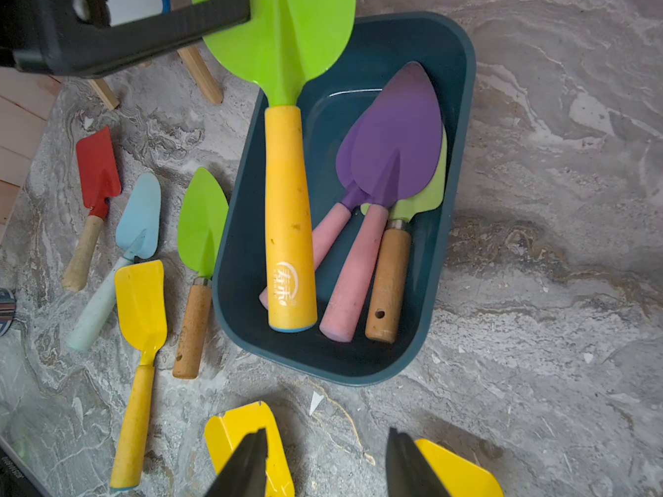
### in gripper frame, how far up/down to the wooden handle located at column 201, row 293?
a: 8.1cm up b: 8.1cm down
b

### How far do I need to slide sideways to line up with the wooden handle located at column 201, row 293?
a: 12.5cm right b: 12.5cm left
b

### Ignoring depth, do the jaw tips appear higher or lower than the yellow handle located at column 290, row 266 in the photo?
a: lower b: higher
a

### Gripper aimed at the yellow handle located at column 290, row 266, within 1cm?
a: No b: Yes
a

